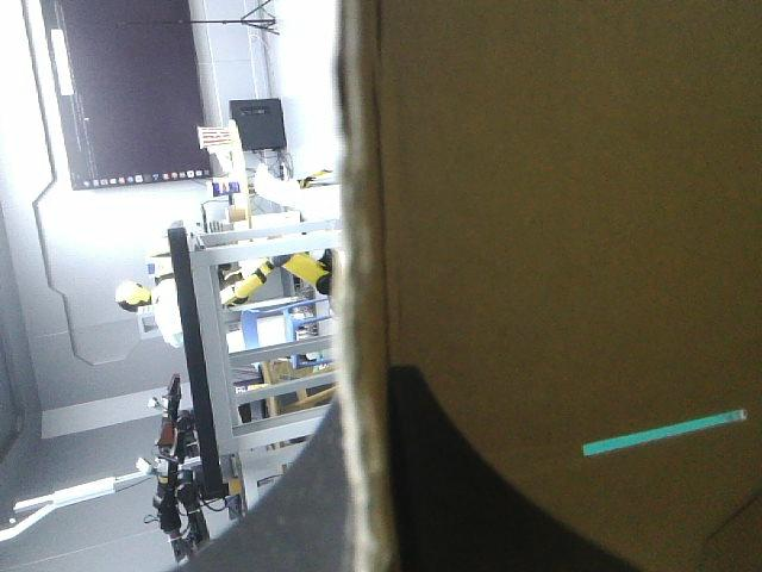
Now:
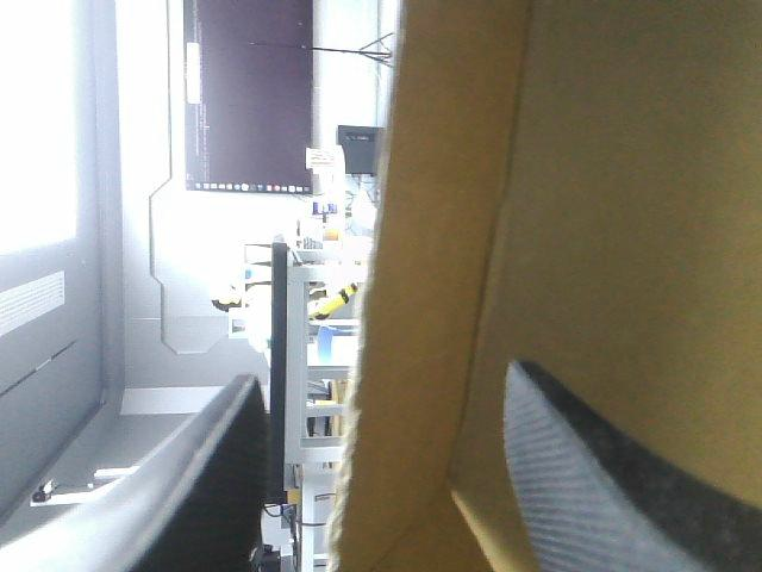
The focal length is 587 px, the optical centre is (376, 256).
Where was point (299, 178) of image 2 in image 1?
[196, 161]
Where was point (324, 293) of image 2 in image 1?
[239, 276]
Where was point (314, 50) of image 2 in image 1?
[193, 24]
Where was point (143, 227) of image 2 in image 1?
[32, 236]
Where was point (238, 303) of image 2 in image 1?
[148, 300]
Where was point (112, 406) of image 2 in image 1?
[30, 433]
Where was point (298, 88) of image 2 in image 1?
[181, 67]
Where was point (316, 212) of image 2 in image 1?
[217, 193]
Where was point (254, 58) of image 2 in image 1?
[127, 40]
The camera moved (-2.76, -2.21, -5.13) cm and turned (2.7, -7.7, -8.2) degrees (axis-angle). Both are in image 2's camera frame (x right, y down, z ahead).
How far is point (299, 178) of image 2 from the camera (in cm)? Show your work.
Match in image 1: (196, 161)
Lens distortion: small
Corrected for the turn = (196, 161) rotated by (-2.7, 7.7, 8.2) degrees = (293, 173)
Shift in x = 293 − 299 = -6 px, too small to triangulate
Estimated depth ≈ 507.9 cm
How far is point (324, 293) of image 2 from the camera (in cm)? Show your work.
Match in image 1: (239, 276)
Lens distortion: small
Corrected for the turn = (239, 276) rotated by (-2.7, 7.7, 8.2) degrees = (316, 289)
Shift in x = 316 − 324 = -8 px, too small to triangulate
Estimated depth ≈ 312.3 cm
